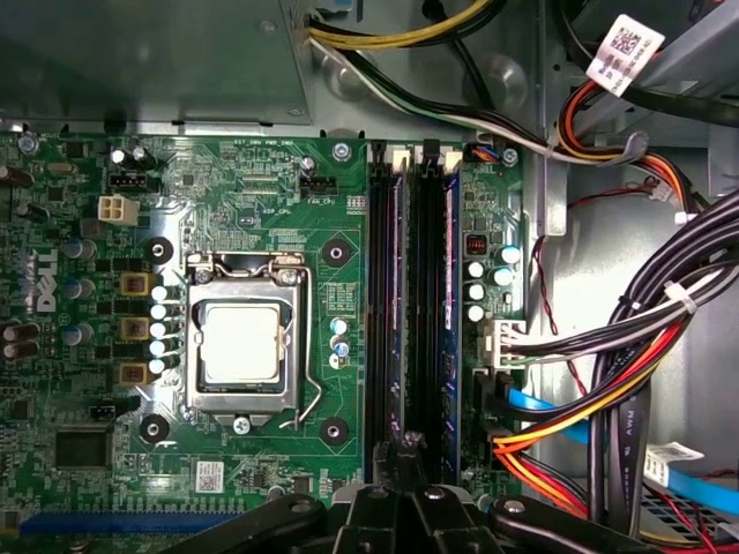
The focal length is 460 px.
[request] To set a cup down right next to the processor socket, which side of the image should it go on, right or left?
[reply] Left.
[request] If you stood in front of the camera looking at it, would the processor socket be on your right?
[reply] Yes.
